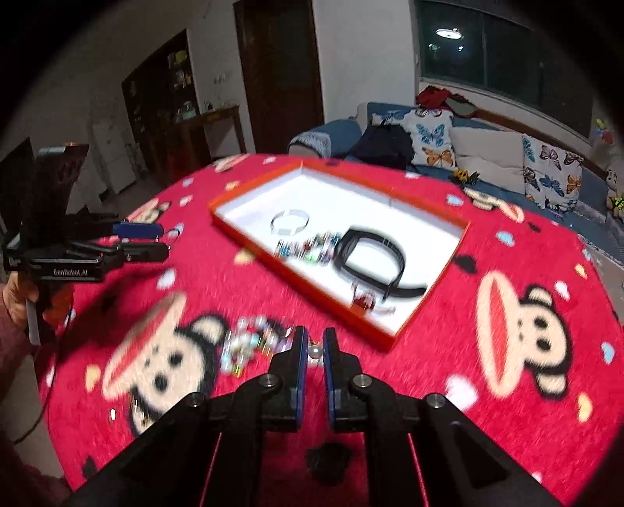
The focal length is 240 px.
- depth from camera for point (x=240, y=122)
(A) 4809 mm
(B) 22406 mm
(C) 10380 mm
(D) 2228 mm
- D
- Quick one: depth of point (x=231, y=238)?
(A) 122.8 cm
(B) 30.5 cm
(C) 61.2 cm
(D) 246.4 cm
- B
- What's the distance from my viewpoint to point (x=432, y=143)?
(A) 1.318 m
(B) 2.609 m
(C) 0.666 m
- A
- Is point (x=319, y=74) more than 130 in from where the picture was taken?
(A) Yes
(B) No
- B
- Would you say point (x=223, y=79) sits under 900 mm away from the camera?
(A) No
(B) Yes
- A
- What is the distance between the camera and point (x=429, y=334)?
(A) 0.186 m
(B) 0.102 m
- A
